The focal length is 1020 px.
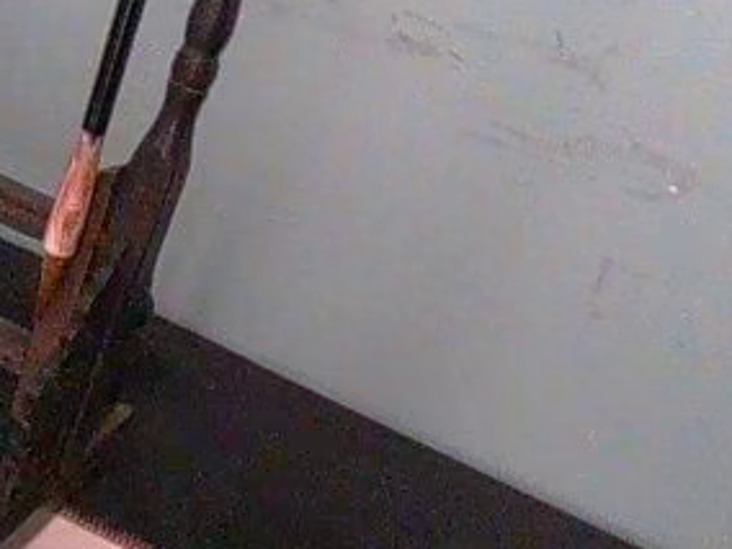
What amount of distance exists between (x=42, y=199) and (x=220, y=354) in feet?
0.616

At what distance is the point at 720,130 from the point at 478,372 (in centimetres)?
14.6

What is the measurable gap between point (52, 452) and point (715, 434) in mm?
284

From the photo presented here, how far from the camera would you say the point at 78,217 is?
0.930ft

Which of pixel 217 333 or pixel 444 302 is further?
pixel 217 333

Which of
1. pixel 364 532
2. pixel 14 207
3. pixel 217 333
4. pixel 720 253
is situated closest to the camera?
pixel 14 207

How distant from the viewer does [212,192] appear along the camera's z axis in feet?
1.529

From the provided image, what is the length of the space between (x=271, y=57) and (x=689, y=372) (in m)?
0.225

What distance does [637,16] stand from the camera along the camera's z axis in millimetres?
400

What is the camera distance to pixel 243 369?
0.470 metres

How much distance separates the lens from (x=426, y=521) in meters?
0.418

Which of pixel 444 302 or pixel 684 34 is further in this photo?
pixel 444 302

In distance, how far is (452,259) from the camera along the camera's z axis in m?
0.449

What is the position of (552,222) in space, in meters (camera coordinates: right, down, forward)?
(0.079, -0.021, 0.433)

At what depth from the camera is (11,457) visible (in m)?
0.289

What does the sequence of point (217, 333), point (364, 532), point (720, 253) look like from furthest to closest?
point (217, 333) → point (720, 253) → point (364, 532)

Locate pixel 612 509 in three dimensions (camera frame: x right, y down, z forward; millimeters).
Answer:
(113, 109, 469)

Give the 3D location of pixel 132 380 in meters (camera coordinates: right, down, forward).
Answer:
(-0.099, 0.045, 0.428)

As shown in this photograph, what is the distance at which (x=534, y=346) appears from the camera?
45.3cm

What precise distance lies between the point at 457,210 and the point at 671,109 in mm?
96

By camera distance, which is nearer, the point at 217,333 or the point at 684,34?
the point at 684,34

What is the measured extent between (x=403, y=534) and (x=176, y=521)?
3.73 inches

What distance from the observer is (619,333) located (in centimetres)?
44.2
